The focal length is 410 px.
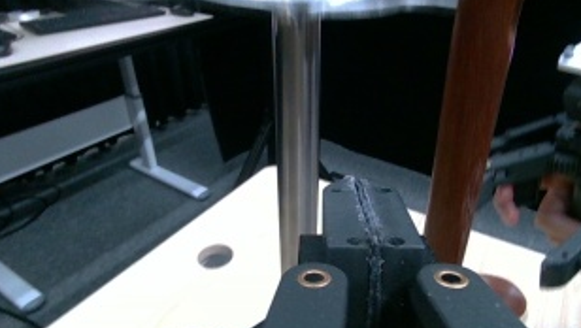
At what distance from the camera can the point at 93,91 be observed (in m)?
2.062

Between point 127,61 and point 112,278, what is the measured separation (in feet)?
2.837

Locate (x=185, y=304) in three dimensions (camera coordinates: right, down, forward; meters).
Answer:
(-0.130, 0.176, 0.513)

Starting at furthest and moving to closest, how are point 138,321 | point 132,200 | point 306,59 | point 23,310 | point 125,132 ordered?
point 125,132 → point 132,200 → point 23,310 → point 138,321 → point 306,59

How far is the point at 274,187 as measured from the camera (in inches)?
28.75

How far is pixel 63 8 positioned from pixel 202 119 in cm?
105.3

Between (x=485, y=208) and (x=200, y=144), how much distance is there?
58.68 inches

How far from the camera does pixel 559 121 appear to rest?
0.270 meters

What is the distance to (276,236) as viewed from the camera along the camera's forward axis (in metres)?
0.618

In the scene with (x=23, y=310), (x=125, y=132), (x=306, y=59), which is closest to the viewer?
(x=306, y=59)

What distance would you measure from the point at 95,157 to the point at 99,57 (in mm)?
1175

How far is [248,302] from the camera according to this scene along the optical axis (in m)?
0.513

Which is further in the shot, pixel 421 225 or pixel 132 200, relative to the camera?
pixel 132 200

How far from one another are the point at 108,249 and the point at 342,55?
1.168m

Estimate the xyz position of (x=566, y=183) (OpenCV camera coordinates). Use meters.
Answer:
(0.205, 0.014, 0.287)

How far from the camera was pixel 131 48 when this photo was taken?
121.2cm

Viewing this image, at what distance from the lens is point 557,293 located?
502 mm

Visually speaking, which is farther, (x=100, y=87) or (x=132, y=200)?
(x=100, y=87)

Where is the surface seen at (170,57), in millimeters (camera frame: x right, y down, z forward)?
(-670, -598, 2401)

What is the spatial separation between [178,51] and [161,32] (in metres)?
1.198

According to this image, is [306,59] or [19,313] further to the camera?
[19,313]

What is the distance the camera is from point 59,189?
1942mm

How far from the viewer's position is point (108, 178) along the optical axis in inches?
79.43
